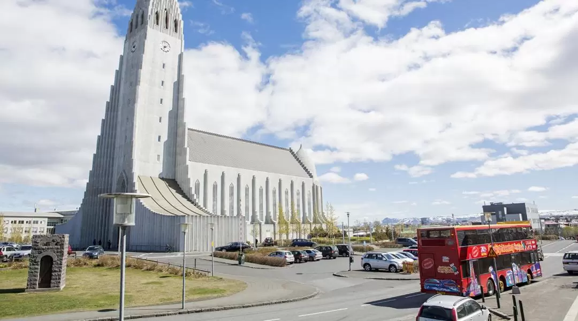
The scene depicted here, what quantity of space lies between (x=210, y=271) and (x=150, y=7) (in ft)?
202

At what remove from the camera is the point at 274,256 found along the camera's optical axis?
37.5 metres

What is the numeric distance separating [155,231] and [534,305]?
163 feet

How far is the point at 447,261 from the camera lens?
18266 mm

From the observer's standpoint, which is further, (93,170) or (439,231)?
(93,170)

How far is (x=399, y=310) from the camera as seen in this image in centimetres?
1691

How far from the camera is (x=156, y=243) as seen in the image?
55.1 metres

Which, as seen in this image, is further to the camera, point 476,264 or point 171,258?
point 171,258

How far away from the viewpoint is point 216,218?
5891 cm

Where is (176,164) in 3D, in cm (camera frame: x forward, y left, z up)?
(7244, 2229, -79)

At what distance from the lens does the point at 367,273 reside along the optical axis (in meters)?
31.1

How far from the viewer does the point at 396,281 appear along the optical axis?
27062 mm

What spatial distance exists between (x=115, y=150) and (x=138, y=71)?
15661 mm

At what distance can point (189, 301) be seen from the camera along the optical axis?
18.8 metres

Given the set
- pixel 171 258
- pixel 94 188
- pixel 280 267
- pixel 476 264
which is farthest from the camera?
pixel 94 188

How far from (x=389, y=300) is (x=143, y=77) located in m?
63.8

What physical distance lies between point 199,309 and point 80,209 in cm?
6640

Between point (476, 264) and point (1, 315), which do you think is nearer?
point (1, 315)

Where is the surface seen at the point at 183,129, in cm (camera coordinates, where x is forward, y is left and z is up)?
(7256, 2084, 610)

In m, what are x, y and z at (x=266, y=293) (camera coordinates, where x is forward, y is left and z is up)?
(21.41, 1.33, -7.81)

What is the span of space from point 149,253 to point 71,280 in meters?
26.2

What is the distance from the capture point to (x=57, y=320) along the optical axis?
14891 millimetres

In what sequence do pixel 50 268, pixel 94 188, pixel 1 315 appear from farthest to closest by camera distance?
pixel 94 188 → pixel 50 268 → pixel 1 315
